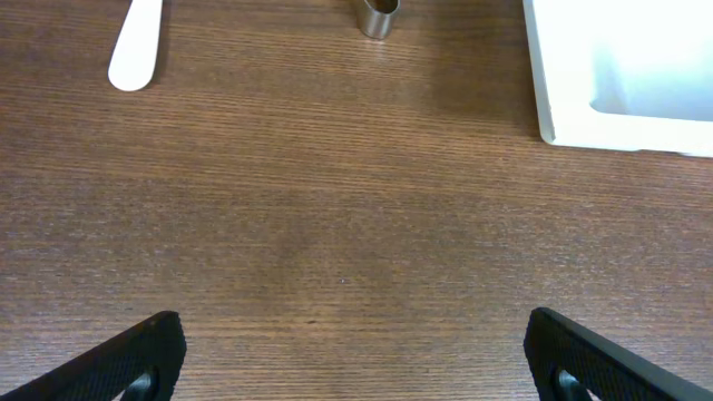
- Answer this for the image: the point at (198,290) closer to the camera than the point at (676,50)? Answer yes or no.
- Yes
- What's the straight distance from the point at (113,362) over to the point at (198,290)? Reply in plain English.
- The distance is about 10 centimeters.
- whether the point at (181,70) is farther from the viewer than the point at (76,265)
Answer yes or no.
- Yes
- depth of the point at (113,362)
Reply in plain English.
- The depth is 7 centimeters.
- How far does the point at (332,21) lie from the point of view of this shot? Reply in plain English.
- That's 21 centimeters.
